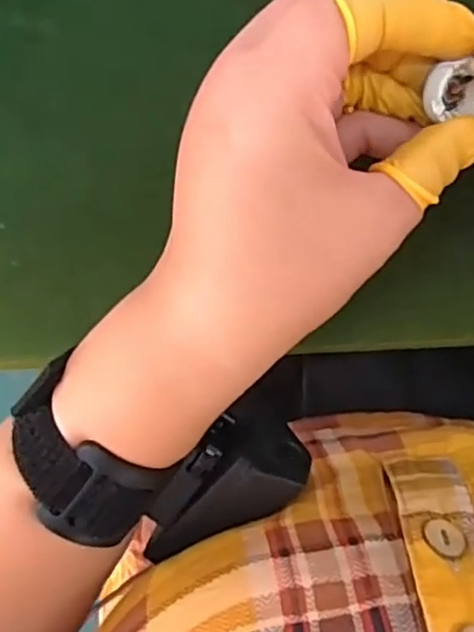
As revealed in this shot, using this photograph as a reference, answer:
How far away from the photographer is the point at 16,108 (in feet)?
0.818

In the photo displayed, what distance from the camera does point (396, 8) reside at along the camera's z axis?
0.550 ft

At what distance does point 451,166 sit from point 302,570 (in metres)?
0.129

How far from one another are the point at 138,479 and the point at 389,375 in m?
0.168

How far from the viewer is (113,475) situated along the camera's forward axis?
20.2 cm

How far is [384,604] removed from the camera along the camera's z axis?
194 millimetres

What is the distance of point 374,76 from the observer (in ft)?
0.668

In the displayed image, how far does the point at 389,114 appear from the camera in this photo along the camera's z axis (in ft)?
0.689

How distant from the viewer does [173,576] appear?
219mm

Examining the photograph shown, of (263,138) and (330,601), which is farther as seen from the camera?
(330,601)

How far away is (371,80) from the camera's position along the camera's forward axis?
0.670 ft

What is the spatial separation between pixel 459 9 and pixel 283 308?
0.098 m

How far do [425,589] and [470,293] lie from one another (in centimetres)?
10.9

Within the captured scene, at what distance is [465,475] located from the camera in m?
0.237

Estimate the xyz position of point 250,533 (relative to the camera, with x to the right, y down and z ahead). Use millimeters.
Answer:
(5, 70, 223)

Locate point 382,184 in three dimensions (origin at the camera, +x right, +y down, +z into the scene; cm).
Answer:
(4.1, -3.8, 18.2)

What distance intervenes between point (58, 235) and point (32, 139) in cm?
3.9

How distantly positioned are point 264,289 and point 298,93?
5.2 centimetres

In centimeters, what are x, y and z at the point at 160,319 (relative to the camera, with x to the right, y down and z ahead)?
(-2.2, 0.0, 18.9)
